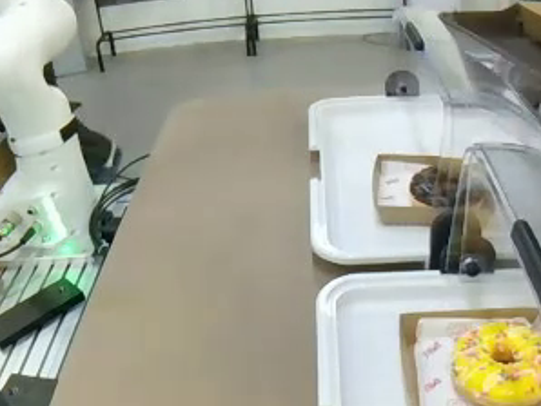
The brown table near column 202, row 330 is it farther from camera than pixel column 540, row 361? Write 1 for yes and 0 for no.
1
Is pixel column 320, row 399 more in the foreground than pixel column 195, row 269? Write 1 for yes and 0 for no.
1
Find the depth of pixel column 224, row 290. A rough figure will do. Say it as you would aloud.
Seventy centimetres
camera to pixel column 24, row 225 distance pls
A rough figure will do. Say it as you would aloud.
One hundred three centimetres
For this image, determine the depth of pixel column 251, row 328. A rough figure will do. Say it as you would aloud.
Sixty-four centimetres
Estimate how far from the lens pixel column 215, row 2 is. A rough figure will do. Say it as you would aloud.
Four hundred thirty-one centimetres
